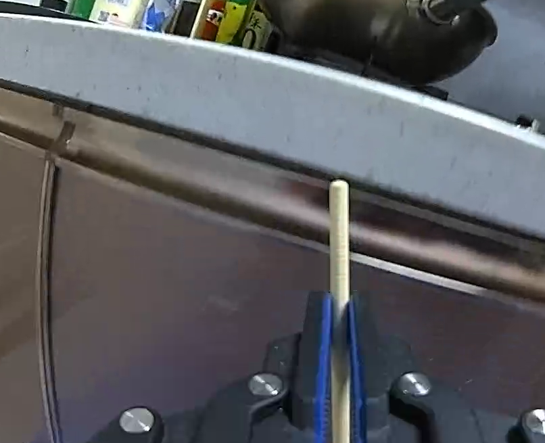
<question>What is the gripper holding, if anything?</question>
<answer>A thin, pale wooden stick</answer>
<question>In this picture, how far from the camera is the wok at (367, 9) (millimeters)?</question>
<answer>373 mm</answer>
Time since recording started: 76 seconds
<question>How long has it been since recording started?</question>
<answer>76 seconds</answer>
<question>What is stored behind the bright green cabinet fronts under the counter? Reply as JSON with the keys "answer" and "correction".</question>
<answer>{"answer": null, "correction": "The cabinet fronts are brown, not bright green, and they are closed, so what is behind them can't be seen."}</answer>
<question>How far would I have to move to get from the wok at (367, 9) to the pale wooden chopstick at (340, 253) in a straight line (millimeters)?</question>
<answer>345 mm</answer>
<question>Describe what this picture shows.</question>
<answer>A dark gripper with blue-edged fingers holds a thin wooden stick upright in front of brown cabinet fronts, below a light grey counter with a dark rounded pan and some colourful packages on it.</answer>
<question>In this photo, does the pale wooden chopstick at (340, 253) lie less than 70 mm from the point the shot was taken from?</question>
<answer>no</answer>
